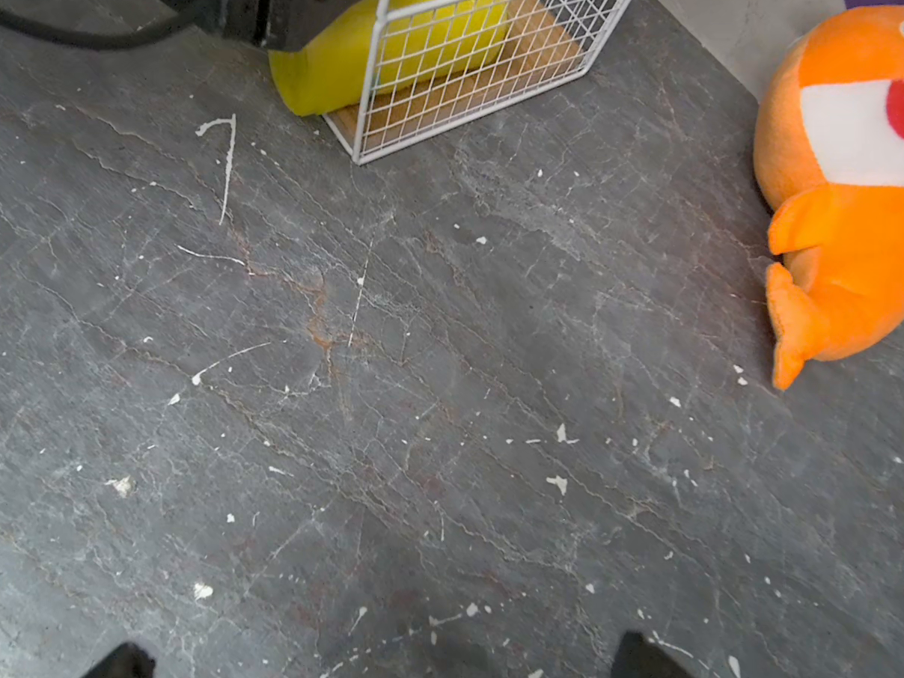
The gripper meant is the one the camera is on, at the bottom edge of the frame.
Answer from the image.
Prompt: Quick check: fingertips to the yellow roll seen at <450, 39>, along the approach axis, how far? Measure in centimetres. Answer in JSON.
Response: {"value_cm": 24.5}

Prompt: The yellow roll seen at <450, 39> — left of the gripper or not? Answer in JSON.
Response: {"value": false}

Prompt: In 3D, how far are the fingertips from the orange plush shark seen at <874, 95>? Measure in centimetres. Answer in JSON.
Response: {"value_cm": 37.5}

